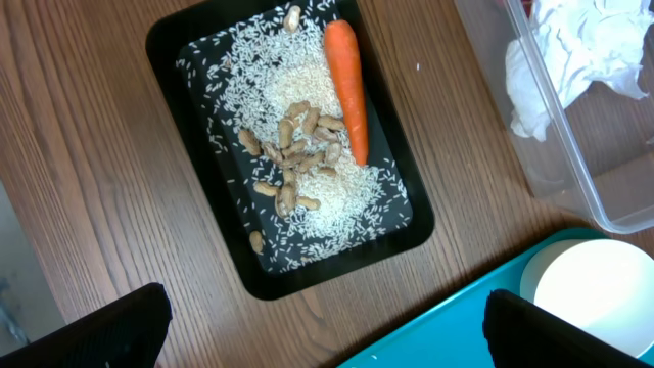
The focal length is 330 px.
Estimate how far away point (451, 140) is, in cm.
33.2
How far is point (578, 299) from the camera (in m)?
0.310
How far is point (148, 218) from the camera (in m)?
0.339
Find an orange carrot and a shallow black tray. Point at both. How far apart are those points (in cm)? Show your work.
Orange carrot: pixel (341, 47), depth ≈ 29.4 cm
Shallow black tray: pixel (212, 15), depth ≈ 30.4 cm
Offset across the image ≈ 12.4 cm
Depth offset = 30.4 - 29.4 = 1.0 cm
Straight-line distance = sqrt(offset across the image^2 + depth offset^2) = sqrt(12.4^2 + 1.0^2) = 12.4 cm
